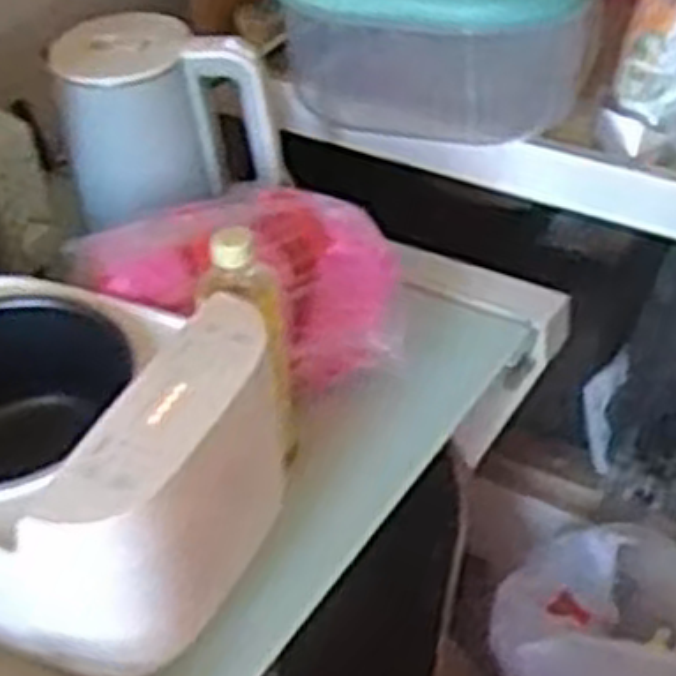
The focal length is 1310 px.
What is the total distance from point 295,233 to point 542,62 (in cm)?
27.9

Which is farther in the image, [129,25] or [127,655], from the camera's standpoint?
[129,25]

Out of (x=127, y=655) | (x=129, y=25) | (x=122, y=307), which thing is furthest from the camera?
(x=129, y=25)

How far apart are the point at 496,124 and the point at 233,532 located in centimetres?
47.9

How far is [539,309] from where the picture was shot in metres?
1.158

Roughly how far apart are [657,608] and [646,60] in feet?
1.918

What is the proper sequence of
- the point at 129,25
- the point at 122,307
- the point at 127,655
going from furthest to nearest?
the point at 129,25 > the point at 122,307 > the point at 127,655

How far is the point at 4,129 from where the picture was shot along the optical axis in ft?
3.556

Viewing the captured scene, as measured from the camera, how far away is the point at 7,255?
111.9 cm

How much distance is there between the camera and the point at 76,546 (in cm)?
77.2

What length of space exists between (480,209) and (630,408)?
0.884ft

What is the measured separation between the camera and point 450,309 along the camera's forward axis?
1127 mm

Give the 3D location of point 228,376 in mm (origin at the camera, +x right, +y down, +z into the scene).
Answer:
(-70, 25, 835)

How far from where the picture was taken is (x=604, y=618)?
137.1 centimetres

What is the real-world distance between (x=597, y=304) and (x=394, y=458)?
434mm

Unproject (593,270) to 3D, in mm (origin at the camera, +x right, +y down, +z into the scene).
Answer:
(264, -69, 1367)

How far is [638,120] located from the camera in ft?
3.694

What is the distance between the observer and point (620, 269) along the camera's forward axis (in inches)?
53.69

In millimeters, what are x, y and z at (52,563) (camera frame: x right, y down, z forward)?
(-171, 135, 777)

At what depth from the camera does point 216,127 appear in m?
1.147

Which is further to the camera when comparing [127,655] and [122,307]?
[122,307]

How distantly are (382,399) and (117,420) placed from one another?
11.26 inches

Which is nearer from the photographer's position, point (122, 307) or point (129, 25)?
point (122, 307)
